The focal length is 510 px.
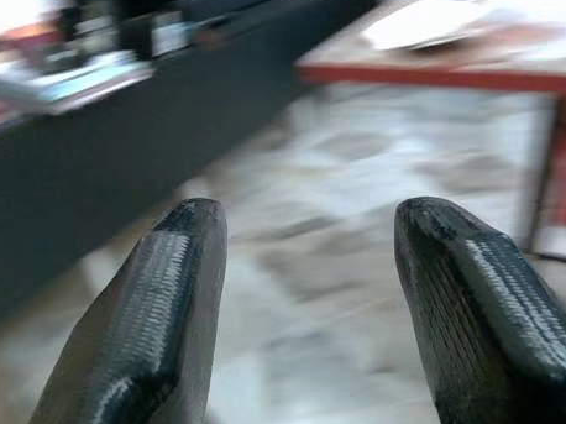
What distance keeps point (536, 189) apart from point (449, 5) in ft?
1.647

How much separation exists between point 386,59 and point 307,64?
81 millimetres

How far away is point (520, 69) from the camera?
0.426m

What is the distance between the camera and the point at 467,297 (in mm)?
68

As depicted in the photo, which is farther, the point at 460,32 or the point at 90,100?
the point at 90,100

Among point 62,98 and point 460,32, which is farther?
point 62,98

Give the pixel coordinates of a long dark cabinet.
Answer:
[62, 156]

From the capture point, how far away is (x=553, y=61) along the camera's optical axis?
1.427 ft

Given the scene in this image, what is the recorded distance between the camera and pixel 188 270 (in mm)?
68

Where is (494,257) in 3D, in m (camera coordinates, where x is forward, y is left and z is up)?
(0.070, -0.029, -0.006)

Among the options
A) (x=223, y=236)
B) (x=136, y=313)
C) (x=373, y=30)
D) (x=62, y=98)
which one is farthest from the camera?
(x=62, y=98)

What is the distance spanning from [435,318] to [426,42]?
45.7cm

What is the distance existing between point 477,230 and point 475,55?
451 mm

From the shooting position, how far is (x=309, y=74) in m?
0.519

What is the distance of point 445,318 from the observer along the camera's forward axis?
76mm

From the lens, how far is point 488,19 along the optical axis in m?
0.575

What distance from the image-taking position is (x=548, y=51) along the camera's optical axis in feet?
1.496

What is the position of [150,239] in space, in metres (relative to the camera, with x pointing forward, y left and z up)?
(0.074, 0.020, -0.004)
